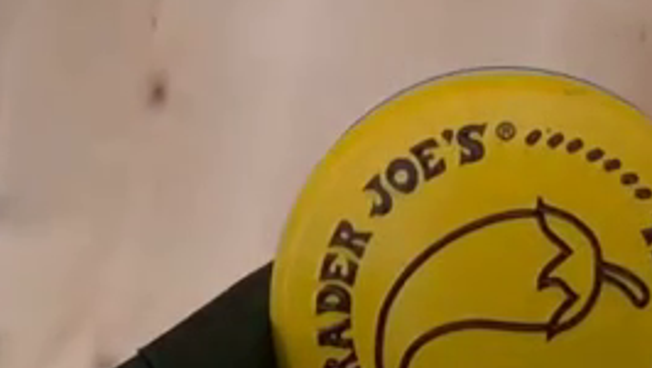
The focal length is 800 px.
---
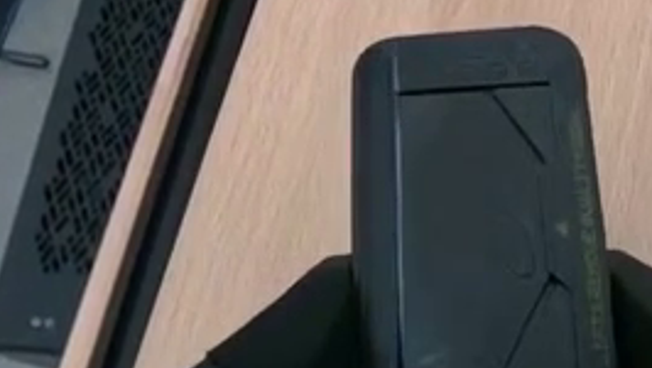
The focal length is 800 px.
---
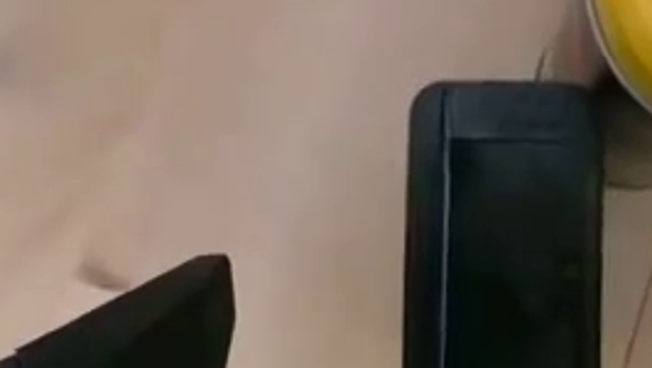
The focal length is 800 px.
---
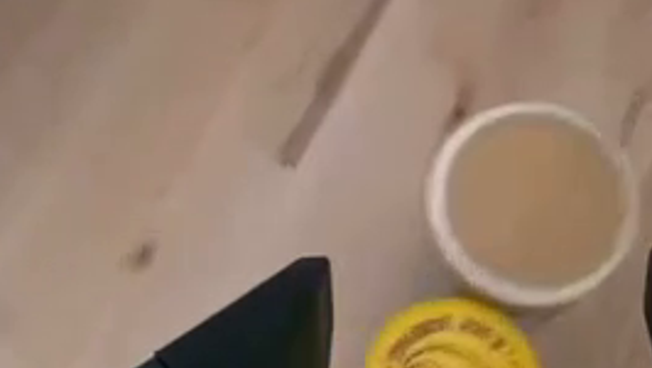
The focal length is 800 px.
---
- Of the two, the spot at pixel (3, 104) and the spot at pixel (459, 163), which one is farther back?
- The spot at pixel (3, 104).
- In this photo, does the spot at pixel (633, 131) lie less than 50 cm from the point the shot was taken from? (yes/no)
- Yes.
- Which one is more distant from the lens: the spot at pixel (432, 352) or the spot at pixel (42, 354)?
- The spot at pixel (42, 354).
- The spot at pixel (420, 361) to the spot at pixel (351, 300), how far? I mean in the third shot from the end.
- 1.0 cm.
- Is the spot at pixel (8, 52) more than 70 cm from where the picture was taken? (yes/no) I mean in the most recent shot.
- No.
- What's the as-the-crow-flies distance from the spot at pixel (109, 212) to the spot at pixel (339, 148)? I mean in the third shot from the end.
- 53.6 cm.
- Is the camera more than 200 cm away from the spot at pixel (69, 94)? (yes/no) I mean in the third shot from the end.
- No.
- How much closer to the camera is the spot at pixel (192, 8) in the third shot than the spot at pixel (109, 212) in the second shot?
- 47.6 cm.
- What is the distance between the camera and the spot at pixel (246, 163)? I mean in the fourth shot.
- 34.1 cm.
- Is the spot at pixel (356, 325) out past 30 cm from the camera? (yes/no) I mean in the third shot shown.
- No.
